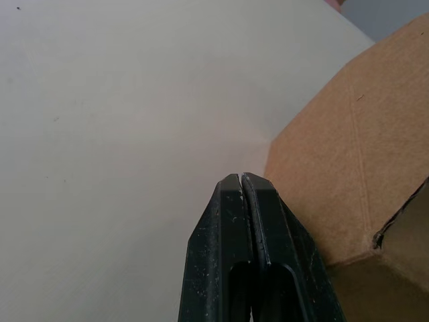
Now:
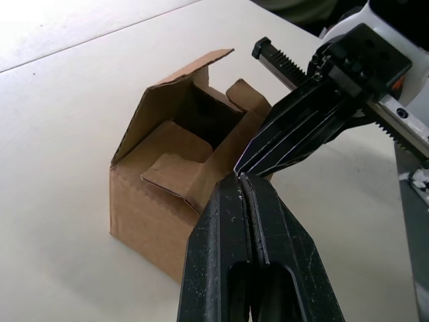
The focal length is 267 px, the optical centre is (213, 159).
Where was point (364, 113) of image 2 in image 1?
out of view
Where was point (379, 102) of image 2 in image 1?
out of view
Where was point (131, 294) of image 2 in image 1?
out of view
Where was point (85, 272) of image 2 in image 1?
out of view
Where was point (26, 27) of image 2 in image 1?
out of view
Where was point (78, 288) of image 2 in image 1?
out of view
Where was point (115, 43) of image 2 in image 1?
out of view
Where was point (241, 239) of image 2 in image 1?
on the gripper
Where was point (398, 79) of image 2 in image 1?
out of view
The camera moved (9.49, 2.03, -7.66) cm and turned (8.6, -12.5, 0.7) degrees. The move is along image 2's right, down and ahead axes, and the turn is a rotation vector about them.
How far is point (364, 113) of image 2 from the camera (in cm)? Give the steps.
Match in image 1: out of view, so can't triangulate
Estimated depth ≈ 13.5 cm
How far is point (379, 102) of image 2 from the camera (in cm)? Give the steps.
Match in image 1: out of view, so can't triangulate
Estimated depth ≈ 12.5 cm
